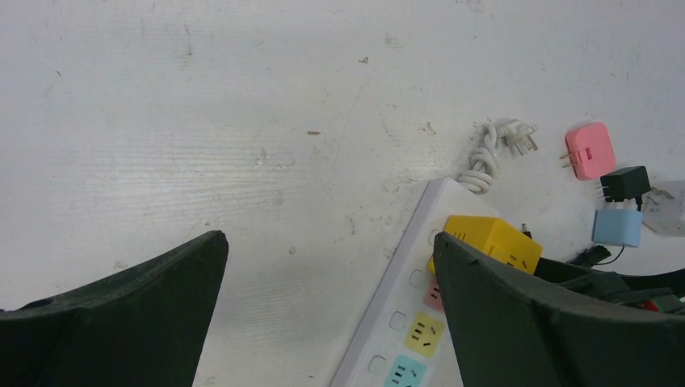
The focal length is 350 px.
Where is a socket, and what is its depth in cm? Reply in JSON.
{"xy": [426, 330], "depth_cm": 32.4}
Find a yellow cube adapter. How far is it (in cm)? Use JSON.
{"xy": [484, 231], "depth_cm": 28.4}
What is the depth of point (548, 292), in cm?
8.3
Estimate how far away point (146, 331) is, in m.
0.09
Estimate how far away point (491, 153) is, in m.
0.36
